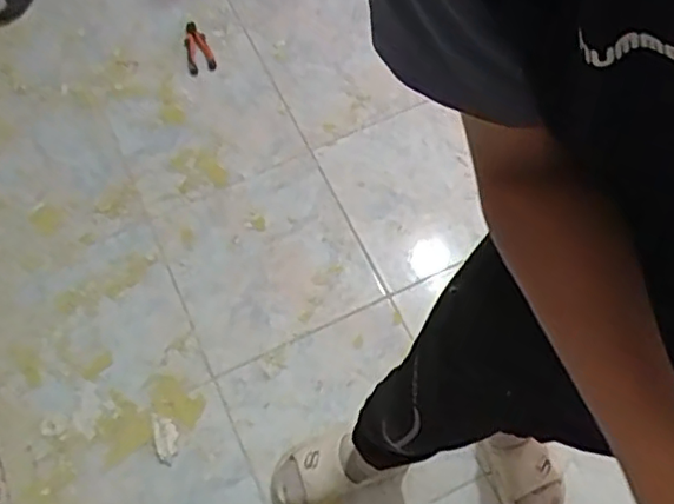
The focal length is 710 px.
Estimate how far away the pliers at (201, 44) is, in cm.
176.1
